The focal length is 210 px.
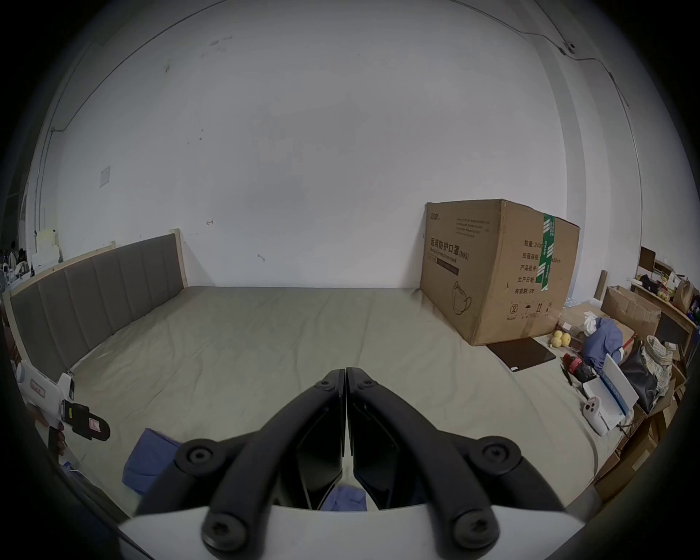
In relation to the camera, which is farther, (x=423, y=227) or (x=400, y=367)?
(x=423, y=227)

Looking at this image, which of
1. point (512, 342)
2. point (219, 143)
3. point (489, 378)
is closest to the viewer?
point (489, 378)

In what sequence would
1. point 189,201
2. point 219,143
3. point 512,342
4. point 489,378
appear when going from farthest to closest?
1. point 189,201
2. point 219,143
3. point 512,342
4. point 489,378

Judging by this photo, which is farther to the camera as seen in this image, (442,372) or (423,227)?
(423,227)

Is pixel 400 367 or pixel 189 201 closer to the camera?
pixel 400 367

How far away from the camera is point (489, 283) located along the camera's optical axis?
561mm

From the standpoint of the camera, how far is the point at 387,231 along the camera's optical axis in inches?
43.32

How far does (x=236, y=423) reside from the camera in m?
0.329

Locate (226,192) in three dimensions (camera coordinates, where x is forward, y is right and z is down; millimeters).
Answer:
(977, -707, -503)

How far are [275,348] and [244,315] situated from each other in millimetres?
295

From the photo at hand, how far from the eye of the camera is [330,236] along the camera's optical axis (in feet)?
3.590

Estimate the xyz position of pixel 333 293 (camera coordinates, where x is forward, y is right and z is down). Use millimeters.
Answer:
(1068, -85, 68)

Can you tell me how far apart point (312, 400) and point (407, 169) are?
1172mm

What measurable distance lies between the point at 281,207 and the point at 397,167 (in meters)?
0.657

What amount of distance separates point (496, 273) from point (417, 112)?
38.74 inches

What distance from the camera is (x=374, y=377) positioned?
501 millimetres

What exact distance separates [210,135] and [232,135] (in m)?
0.169

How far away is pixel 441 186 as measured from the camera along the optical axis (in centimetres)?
102.4

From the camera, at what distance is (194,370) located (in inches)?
17.62

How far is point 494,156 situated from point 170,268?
2116 mm

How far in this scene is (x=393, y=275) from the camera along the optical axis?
1.179 metres

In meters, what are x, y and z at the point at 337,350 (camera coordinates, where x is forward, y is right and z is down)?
(0.615, -0.038, 0.214)

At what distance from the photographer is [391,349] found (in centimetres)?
62.4
